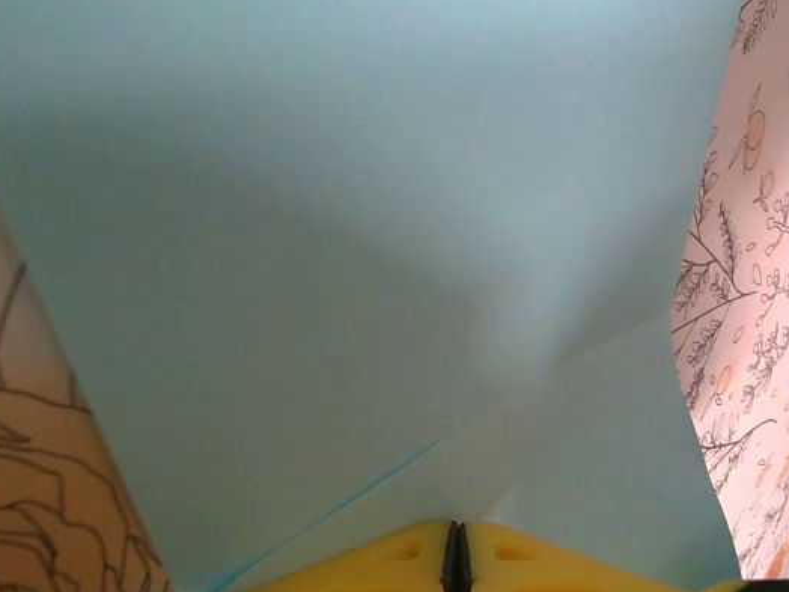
**Checking: how far is the paper at [321, 210] from my camera right now? Tell me briefly.**
Roughly 0.063 m from the viewpoint.

**The paper at [321, 210]: lateral and vertical shift needed to align the TCP? Tell me briefly.**
Shift 0.015 m to the left and 0.056 m up.

